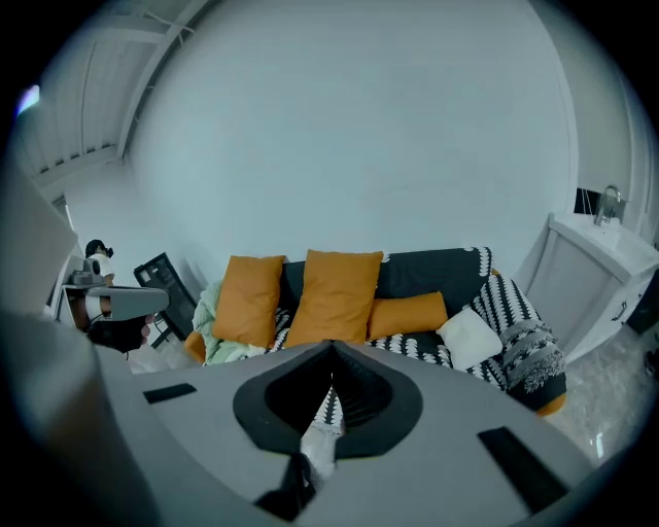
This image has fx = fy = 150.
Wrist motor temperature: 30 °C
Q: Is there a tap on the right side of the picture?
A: Yes, there is.
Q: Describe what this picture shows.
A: A wide-angle view of a room with a cushioned sofa against a pale wall, a white cabinet with a tap on the right, and a massage-style table with a padded face opening in front.
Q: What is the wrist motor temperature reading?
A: 30 °C
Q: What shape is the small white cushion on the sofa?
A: It is roughly square.
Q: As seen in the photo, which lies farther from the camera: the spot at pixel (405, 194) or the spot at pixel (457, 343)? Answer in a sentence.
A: Of the spot at pixel (405, 194) and the spot at pixel (457, 343), the one with the larger depth is the spot at pixel (405, 194).
